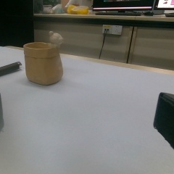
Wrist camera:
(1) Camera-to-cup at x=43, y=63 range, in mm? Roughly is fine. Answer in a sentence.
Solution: The distance between the lens and the cup at x=43, y=63 is 308 millimeters.
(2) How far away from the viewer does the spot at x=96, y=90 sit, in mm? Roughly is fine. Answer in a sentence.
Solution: In this image, the depth of the spot at x=96, y=90 is roughly 324 millimeters.
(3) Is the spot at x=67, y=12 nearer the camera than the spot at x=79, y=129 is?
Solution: no
